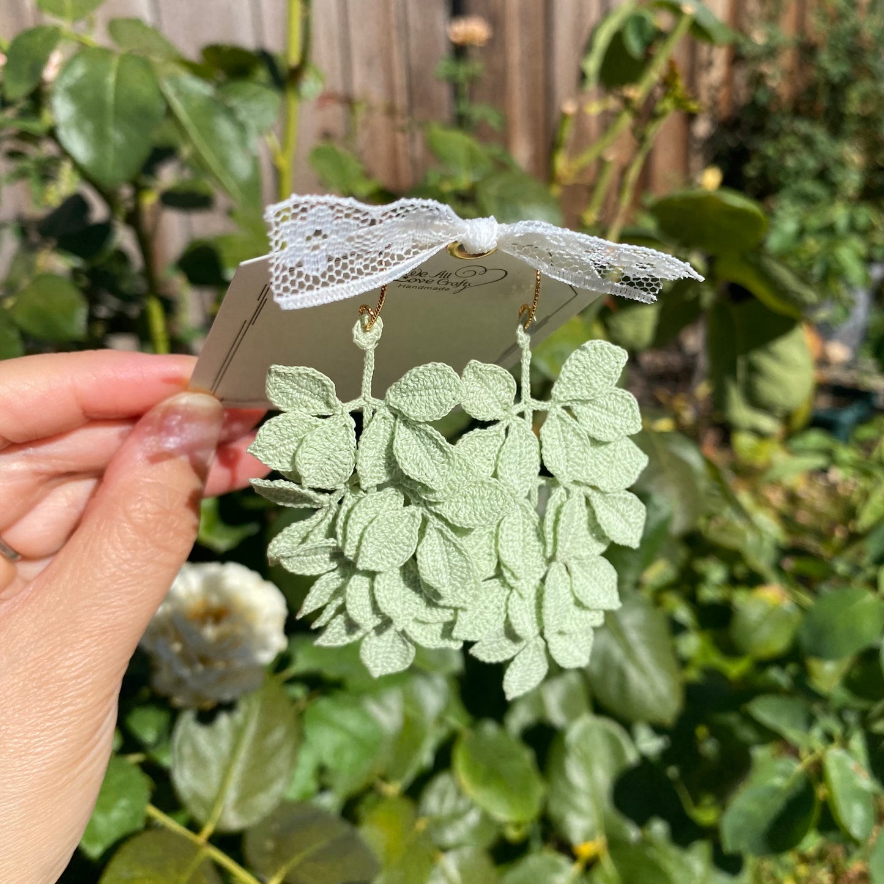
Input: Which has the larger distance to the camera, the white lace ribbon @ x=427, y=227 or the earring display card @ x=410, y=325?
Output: earring display card
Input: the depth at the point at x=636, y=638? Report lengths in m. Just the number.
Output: 0.361
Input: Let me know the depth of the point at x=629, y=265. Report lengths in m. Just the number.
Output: 0.228
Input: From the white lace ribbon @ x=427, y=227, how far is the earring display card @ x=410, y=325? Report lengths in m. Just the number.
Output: 0.045
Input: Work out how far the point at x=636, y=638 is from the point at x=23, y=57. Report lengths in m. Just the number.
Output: 0.285
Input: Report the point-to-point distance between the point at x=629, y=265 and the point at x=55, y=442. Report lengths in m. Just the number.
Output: 0.204
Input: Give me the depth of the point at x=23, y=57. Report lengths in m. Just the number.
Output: 0.324
